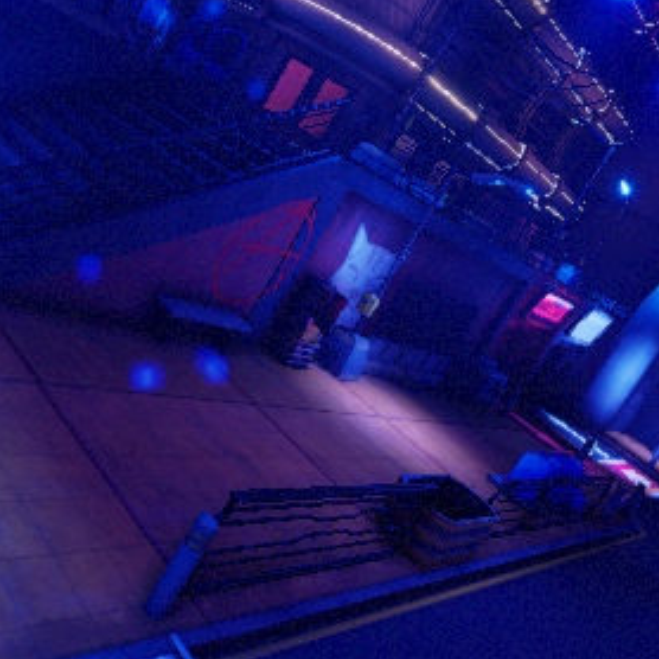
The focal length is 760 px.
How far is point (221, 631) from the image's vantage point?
8220mm

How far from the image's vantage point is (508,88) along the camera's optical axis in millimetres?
32716

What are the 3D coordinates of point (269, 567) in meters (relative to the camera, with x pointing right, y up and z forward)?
(-0.83, -2.71, 9.83)

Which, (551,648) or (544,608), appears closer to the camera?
(551,648)

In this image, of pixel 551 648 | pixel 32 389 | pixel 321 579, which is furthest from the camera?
pixel 551 648

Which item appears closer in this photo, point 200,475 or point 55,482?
point 55,482

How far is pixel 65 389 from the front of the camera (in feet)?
33.9

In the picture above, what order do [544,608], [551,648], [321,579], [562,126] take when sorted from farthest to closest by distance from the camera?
[562,126] > [544,608] > [551,648] > [321,579]

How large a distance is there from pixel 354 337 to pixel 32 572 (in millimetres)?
12848

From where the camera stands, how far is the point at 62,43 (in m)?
16.4

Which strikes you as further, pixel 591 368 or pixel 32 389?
pixel 591 368

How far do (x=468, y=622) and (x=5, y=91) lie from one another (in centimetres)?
1373

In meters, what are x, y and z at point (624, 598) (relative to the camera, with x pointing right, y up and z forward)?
(5.60, -5.04, 18.15)

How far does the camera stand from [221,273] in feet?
50.1

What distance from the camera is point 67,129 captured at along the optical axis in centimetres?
1604

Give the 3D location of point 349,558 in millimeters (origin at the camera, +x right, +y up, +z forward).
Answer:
(126, -2884, 11180)

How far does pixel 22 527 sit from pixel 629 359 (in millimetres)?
32432

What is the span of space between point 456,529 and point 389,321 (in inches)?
363

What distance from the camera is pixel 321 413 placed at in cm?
1619

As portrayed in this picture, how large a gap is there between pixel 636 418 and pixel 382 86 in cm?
2408

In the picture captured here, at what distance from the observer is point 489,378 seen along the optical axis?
25084 mm

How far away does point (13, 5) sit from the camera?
14.9 meters

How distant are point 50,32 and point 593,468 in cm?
2306
